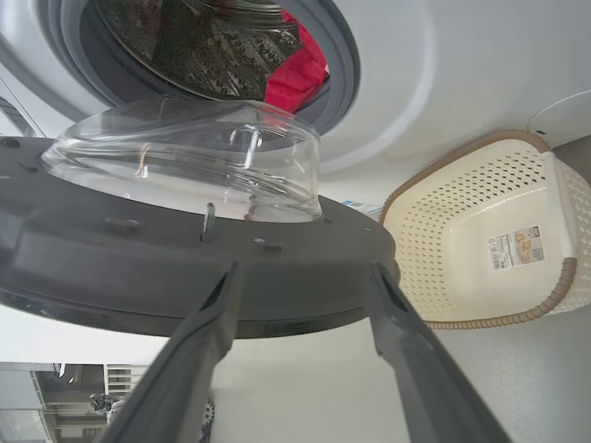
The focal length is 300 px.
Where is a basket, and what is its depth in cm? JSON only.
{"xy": [492, 222], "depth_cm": 47.8}
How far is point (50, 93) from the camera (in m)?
0.381
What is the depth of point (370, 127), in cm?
41.0
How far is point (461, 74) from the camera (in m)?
0.274
